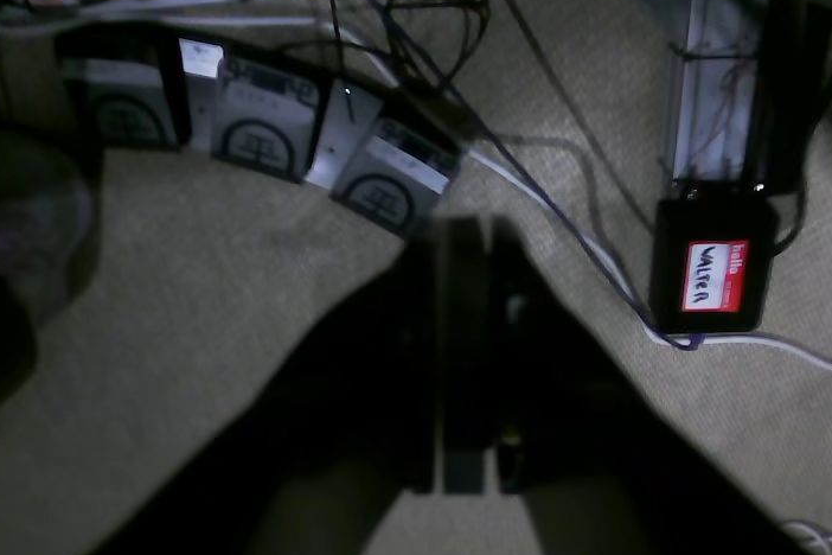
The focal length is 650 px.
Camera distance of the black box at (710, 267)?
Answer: 0.587 m
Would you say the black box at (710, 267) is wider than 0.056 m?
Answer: Yes
